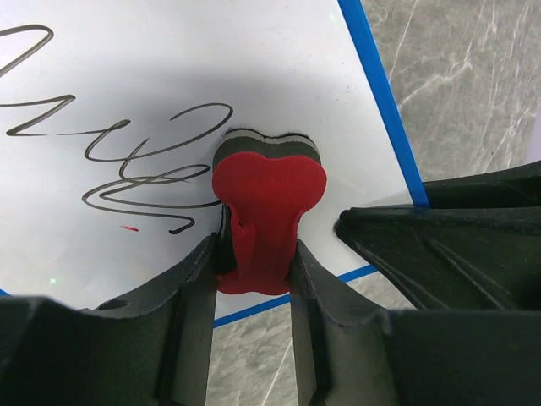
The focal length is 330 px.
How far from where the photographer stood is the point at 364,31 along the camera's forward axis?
101 millimetres

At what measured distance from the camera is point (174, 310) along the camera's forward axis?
0.263 feet

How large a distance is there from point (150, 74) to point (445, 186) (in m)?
0.13

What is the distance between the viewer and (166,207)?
136mm

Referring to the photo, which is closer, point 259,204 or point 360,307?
point 360,307

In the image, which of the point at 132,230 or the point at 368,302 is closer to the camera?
the point at 368,302

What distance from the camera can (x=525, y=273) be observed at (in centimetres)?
11.7

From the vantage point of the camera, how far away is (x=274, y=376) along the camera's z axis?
1.103 ft

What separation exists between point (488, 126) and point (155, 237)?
1.628ft

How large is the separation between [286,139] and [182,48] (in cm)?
4.5

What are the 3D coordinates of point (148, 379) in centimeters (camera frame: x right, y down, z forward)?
(-2.4, 3.4, 6.5)

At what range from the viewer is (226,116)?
115mm

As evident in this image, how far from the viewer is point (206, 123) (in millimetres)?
116

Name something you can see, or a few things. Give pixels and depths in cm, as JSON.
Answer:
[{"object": "whiteboard", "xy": [211, 68], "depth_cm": 10.6}, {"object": "red eraser", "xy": [269, 194], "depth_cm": 11.0}, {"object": "black scribble", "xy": [135, 152], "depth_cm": 12.0}]

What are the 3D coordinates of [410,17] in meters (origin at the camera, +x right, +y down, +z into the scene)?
(0.140, -0.187, 0.326)

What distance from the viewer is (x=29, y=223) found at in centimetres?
13.5

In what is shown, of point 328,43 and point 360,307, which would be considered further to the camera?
point 328,43

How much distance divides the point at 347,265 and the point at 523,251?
0.232 feet
